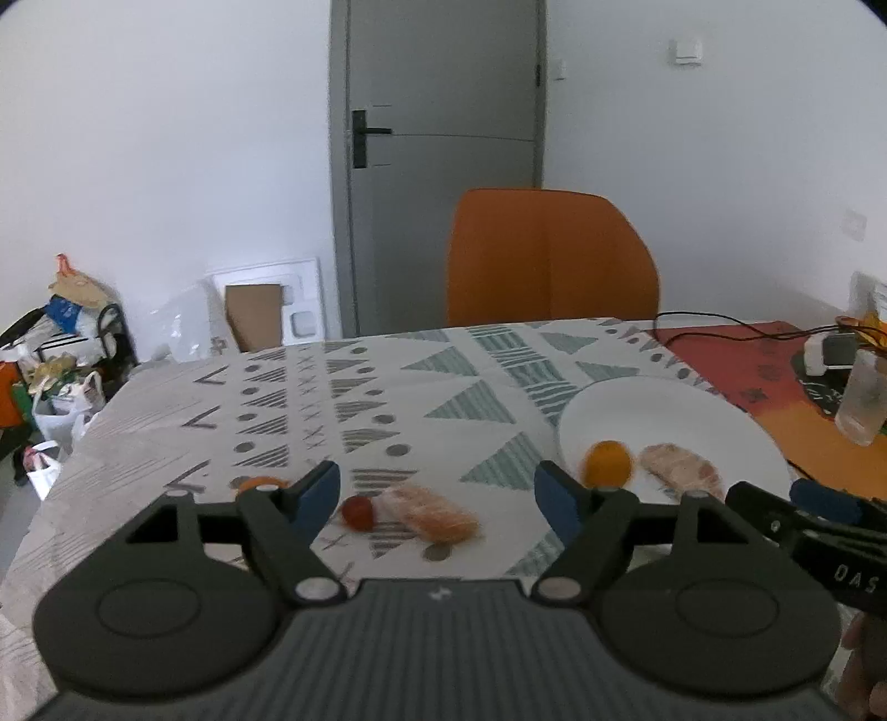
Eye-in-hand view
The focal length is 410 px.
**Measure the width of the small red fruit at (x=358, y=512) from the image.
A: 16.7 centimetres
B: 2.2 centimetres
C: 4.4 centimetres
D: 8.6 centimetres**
B: 2.2 centimetres

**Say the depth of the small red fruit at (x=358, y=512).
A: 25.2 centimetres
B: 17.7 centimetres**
A: 25.2 centimetres

